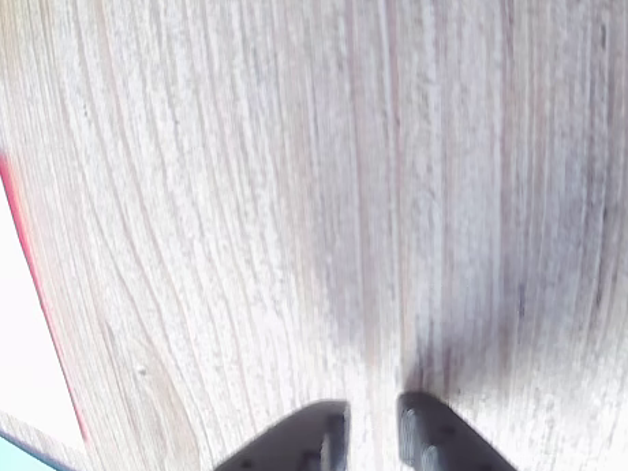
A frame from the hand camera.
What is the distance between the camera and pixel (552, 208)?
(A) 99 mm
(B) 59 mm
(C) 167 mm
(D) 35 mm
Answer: A
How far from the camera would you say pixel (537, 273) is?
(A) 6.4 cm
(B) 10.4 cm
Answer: B
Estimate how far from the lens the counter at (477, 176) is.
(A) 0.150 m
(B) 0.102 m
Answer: B
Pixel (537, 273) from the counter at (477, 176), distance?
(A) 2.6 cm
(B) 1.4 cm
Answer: A
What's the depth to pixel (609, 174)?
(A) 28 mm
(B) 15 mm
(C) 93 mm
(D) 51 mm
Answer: C
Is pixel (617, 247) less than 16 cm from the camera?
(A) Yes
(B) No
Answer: A
